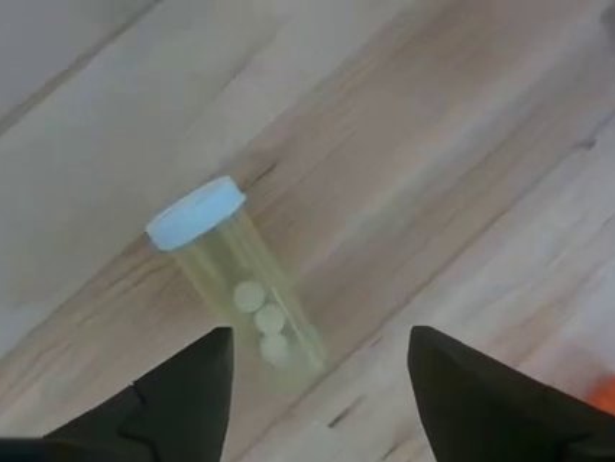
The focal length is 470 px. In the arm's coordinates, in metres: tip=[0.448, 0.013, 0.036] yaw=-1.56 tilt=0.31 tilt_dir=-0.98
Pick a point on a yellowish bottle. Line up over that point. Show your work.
Yellowish bottle: pixel (245, 296)
Where the gripper would land: (276, 296)
Offset right in the image: about -0.010 m
Offset up in the image: about 0.001 m
Image right, in the arm's axes = (cos(yaw), sin(yaw)) = (cos(-1.56), sin(-1.56)) = (0.011, -1.000)
Image up, in the arm's axes = (-sin(yaw), cos(yaw)) = (1.000, 0.011)
Move = offset right * image right + offset up * image up = -0.010 * (0.011, -1.000) + 0.001 * (1.000, 0.011) = (0.001, 0.010) m
Goal = tip + move = (0.448, 0.013) + (0.001, 0.010) = (0.449, 0.023) m
Length of the move = sqrt(0.001^2 + 0.010^2) = 0.010 m
Lined up before the move (within 0.02 m)? 0.010 < 0.02, so yes
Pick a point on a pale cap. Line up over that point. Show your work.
Pale cap: pixel (196, 213)
Where the gripper would land: (276, 296)
Offset right in the image: about -0.027 m
Offset up in the image: about 0.028 m
Image right, in the arm's axes = (cos(yaw), sin(yaw)) = (cos(-1.56), sin(-1.56)) = (0.011, -1.000)
Image up, in the arm's axes = (-sin(yaw), cos(yaw)) = (1.000, 0.011)
Move = offset right * image right + offset up * image up = -0.027 * (0.011, -1.000) + 0.028 * (1.000, 0.011) = (0.028, 0.027) m
Goal = tip + move = (0.448, 0.013) + (0.028, 0.027) = (0.476, 0.040) m
Length of the move = sqrt(0.028^2 + 0.027^2) = 0.039 m
Lined up before the move (within 0.02 m)? 0.039 >= 0.02, so no
